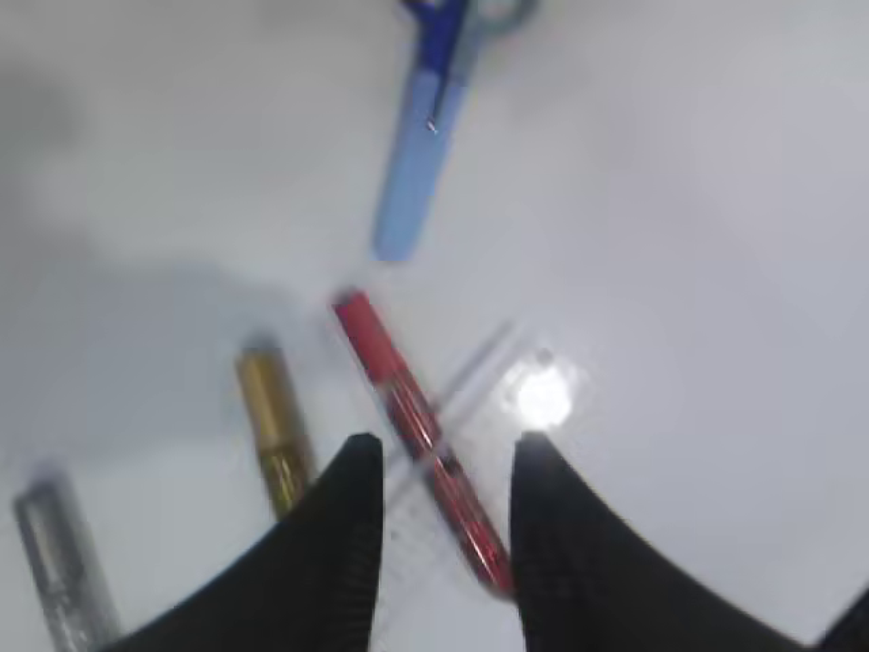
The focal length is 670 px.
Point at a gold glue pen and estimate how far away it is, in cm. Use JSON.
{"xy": [266, 387], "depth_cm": 22.0}
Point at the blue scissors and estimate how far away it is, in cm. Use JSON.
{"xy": [456, 27], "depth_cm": 23.5}
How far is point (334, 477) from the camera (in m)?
0.099
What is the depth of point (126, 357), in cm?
22.2
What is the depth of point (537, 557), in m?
0.095
